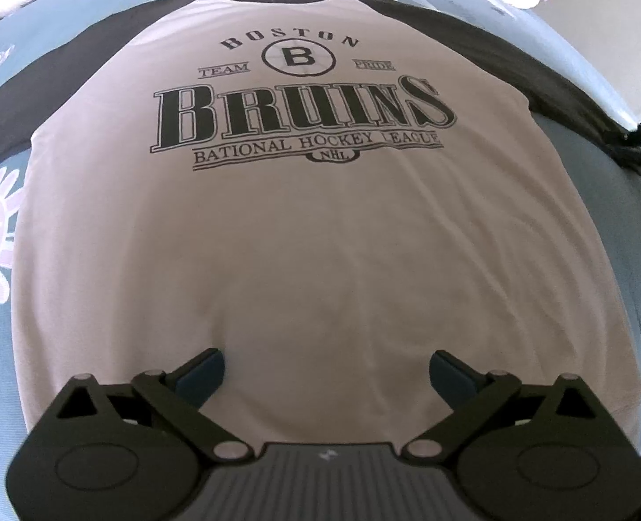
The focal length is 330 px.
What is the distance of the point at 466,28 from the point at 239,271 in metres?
0.420

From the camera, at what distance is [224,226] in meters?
0.169

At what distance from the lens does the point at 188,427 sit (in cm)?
6.5

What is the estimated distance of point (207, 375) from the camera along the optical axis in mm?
118

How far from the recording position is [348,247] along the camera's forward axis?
0.576 ft

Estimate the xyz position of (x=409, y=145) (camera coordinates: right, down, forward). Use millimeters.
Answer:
(62, -82, 216)

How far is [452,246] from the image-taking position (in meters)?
0.187

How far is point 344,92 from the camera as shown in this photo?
0.227m

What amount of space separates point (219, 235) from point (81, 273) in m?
0.081

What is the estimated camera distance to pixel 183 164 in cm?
18.0

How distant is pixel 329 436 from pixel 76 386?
108mm

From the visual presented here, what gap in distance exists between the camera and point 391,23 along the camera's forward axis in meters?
0.299

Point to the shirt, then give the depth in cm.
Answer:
(314, 243), 17.3 cm

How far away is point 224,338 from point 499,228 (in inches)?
7.23

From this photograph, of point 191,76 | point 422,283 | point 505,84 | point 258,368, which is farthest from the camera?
point 505,84

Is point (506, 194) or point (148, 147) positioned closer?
point (148, 147)

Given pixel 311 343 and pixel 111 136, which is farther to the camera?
pixel 111 136

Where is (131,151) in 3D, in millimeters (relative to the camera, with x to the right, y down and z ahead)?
(-121, -71, 179)

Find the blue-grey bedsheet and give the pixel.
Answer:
[5,375]
